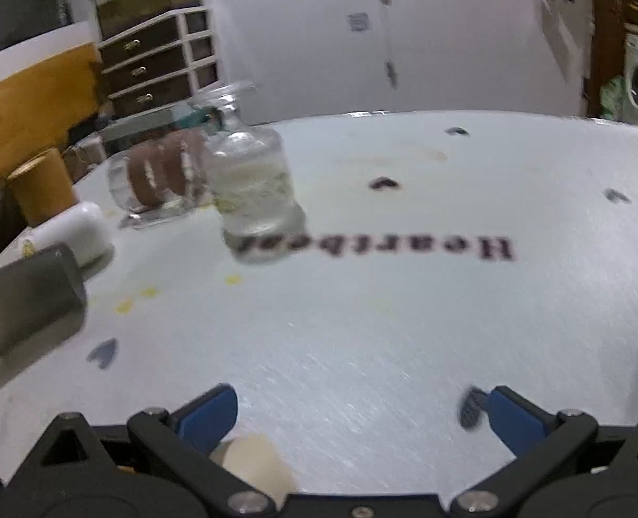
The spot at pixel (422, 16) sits 920 mm from the camera.
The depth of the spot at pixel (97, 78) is 1238 mm.
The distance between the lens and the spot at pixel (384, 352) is 207 mm.
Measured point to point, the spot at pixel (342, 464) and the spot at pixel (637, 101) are 3065 mm apart.
